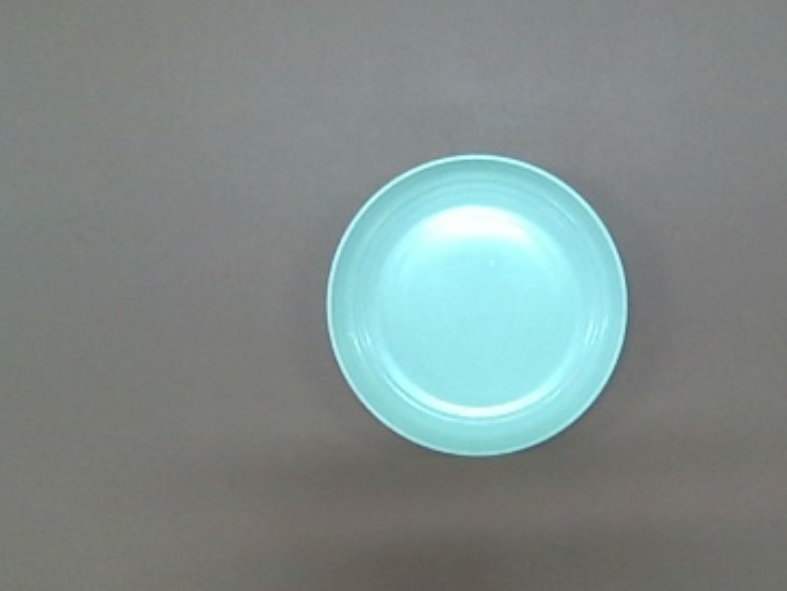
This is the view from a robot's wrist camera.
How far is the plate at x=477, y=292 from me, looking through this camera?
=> 22.2 in
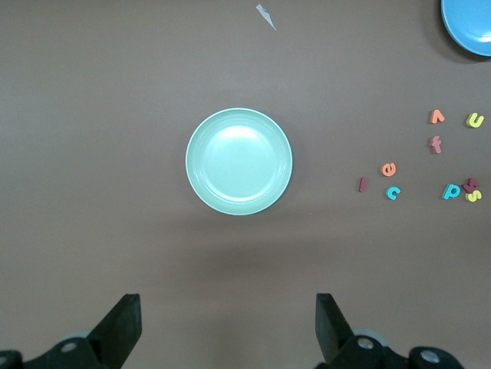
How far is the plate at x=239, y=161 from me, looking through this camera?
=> 22.2 in
